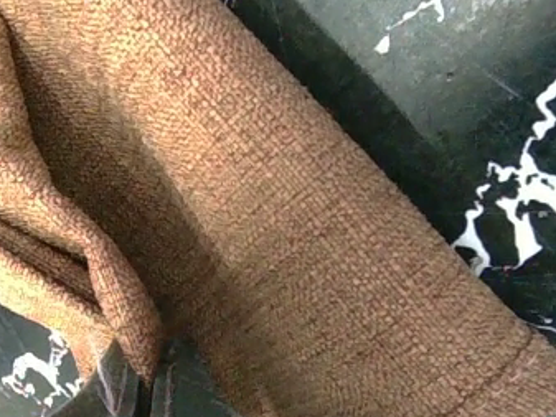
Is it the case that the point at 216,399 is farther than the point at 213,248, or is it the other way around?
the point at 213,248

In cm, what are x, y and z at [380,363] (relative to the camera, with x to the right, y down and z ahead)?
(1.6, 2.6, 11.9)

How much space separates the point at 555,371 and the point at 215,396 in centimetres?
5.2

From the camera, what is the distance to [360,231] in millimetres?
114

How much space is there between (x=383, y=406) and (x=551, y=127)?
0.051 m

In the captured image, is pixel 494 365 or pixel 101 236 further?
pixel 101 236

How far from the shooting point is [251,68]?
11.5 cm

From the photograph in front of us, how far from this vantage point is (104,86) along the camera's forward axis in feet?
0.418

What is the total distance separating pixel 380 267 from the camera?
0.375 feet

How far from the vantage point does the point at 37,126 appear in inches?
5.62

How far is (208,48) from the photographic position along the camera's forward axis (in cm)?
11.5

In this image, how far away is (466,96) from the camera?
10.8cm

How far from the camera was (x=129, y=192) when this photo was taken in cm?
13.6

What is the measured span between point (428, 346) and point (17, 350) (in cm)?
14.9

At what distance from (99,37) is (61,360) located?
0.115 m

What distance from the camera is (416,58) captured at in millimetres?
109

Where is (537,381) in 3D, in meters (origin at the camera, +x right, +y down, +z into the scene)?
(0.039, 0.027, 0.112)

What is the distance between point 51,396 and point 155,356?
107 millimetres

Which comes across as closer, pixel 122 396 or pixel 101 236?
pixel 122 396

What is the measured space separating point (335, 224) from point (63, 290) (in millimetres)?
60

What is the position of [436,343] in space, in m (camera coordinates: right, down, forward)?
(0.024, 0.021, 0.113)
